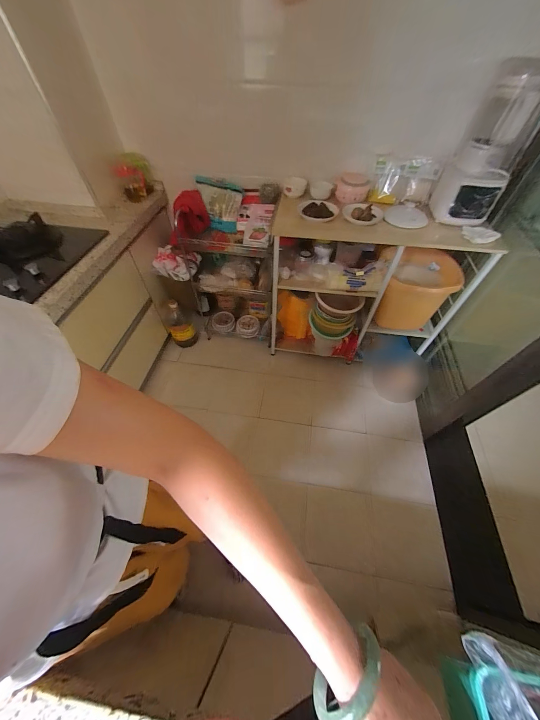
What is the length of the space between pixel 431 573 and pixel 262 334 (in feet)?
4.574

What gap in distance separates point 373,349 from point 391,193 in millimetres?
774

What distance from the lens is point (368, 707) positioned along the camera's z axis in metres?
0.171

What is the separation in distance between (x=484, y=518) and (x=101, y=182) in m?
2.249

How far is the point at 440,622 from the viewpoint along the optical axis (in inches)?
35.86

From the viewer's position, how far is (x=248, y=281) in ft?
4.687

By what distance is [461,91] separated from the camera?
34.80 inches

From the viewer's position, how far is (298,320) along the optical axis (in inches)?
59.24

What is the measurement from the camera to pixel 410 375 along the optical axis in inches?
54.20

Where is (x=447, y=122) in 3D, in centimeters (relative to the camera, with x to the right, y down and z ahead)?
(67.5, -90.5, 96.3)

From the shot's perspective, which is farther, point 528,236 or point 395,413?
point 395,413

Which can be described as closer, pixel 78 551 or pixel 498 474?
pixel 78 551

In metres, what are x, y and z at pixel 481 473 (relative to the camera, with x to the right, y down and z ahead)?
(0.960, 0.519, 1.136)

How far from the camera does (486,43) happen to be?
1035 millimetres

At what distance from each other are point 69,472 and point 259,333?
4.766 feet

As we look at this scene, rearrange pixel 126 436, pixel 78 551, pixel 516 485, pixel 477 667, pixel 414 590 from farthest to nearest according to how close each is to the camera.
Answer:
pixel 516 485
pixel 414 590
pixel 477 667
pixel 78 551
pixel 126 436

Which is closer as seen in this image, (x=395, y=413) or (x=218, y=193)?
(x=218, y=193)

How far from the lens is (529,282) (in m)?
1.042

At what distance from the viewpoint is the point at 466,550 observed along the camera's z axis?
1074mm

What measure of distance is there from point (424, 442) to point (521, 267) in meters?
0.879

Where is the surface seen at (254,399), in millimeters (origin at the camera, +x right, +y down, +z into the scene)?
(-90, 232, 1469)

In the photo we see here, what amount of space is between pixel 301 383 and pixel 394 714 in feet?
4.487

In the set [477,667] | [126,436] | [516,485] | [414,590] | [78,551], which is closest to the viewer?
[126,436]
